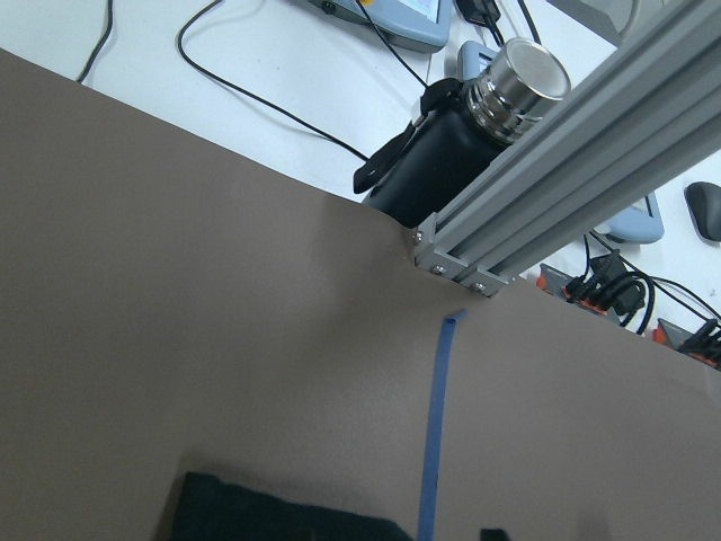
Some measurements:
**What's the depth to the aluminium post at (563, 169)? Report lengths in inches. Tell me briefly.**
I'd estimate 10.6 in.

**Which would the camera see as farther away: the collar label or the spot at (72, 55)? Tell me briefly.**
I can't tell, because I don't see any collar label.

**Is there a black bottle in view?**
yes

